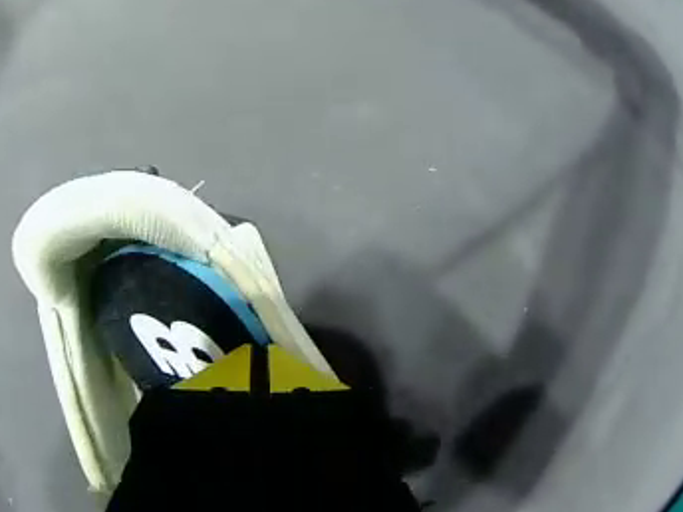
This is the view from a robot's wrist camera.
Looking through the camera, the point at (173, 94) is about 8.1 in away.
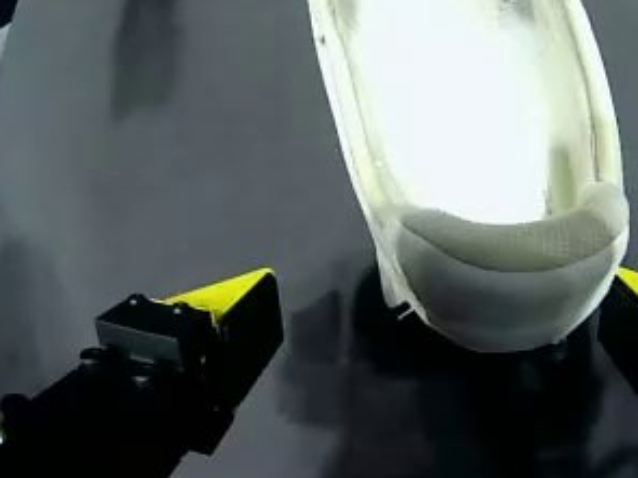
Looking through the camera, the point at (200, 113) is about 9.3 in away.
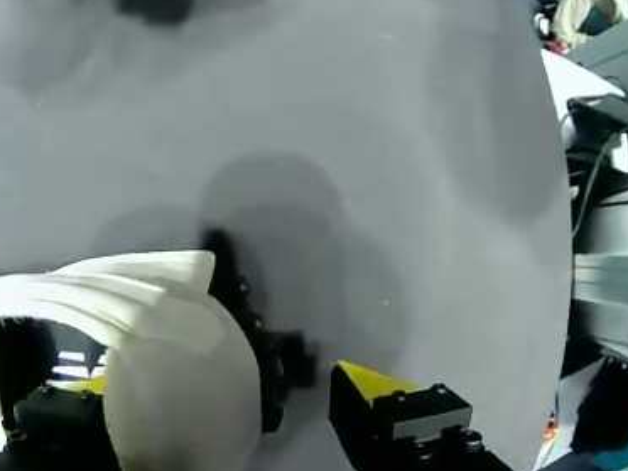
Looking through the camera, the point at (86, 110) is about 5.8 in away.
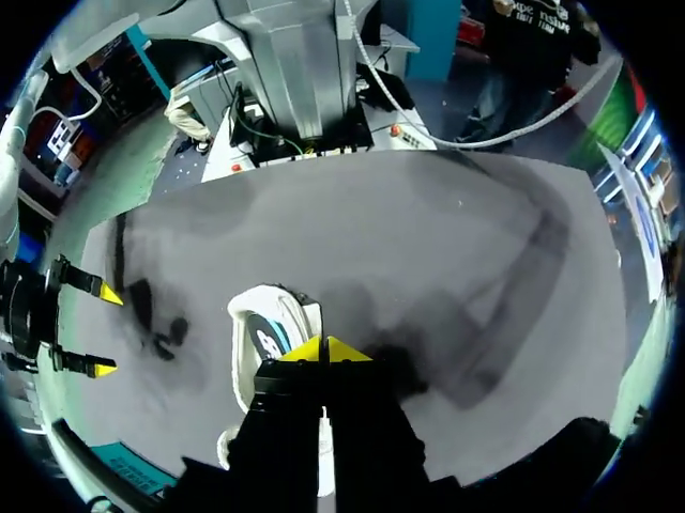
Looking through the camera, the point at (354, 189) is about 13.7 in away.
